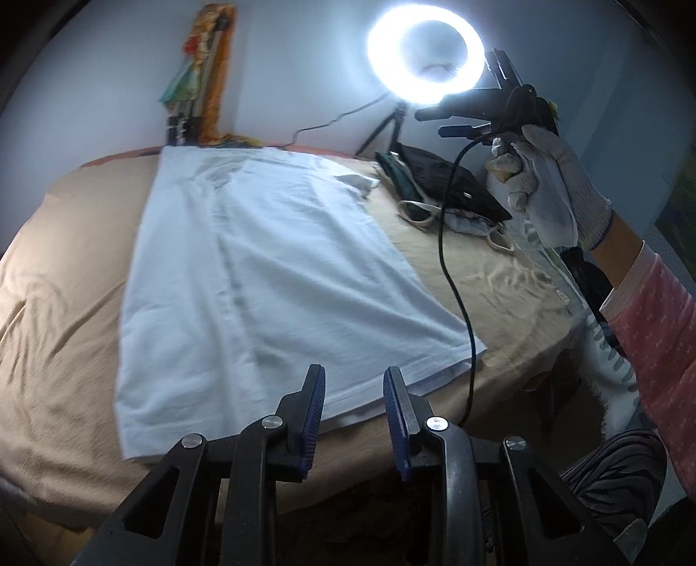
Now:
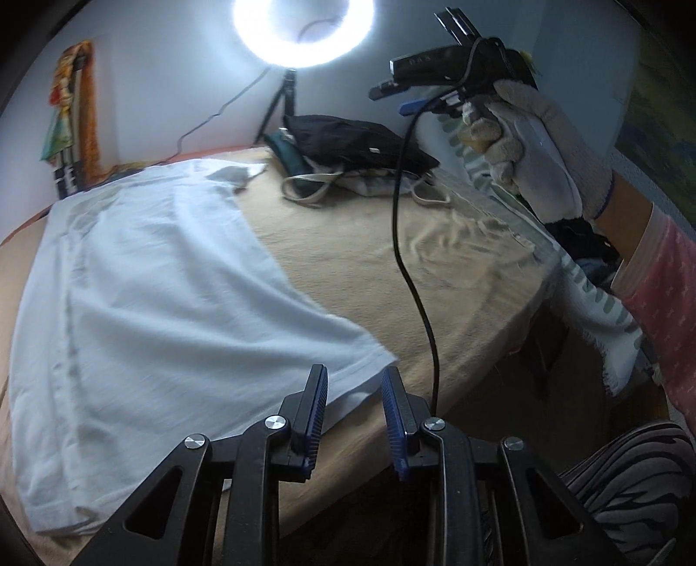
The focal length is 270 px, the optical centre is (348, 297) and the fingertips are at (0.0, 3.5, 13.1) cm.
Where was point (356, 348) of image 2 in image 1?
[464, 336]
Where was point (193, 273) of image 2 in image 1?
[353, 256]
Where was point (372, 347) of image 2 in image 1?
[473, 337]
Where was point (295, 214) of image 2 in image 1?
[410, 232]
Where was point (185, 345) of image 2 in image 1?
[357, 306]
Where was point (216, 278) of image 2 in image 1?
[374, 265]
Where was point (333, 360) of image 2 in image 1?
[454, 339]
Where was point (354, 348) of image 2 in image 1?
[462, 336]
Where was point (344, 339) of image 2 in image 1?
[457, 329]
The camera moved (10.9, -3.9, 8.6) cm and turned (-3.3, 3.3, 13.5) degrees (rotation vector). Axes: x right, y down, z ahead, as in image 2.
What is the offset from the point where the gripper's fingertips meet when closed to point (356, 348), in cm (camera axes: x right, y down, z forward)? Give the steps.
Match in image 1: (464, 336)
Lens distortion: too large to triangulate
Estimated depth ≈ 18.9 cm
Right of the camera = (x - centre x) * depth / focal length = (356 - 348) * 18.9 / 270 = 0.6 cm
Down from the camera = (y - centre y) * depth / focal length = (348 - 297) * 18.9 / 270 = 3.6 cm
Offset = (right, down, depth) - fingertips = (0.6, 3.6, 18.9) - (0.0, 3.5, 13.1) = (0.6, 0.1, 5.8) cm
Between the fingers? no
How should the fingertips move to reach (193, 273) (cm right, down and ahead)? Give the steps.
Match in image 1: (353, 256)
Lens distortion: too large to triangulate
Estimated depth ≈ 21.1 cm
Right of the camera ≈ -13.8 cm
Down from the camera ≈ -2.1 cm
Offset = (right, down, depth) - fingertips = (-13.8, -2.1, 21.1) - (0.0, 3.5, 13.1) = (-13.8, -5.6, 8.0) cm
Between the fingers? no
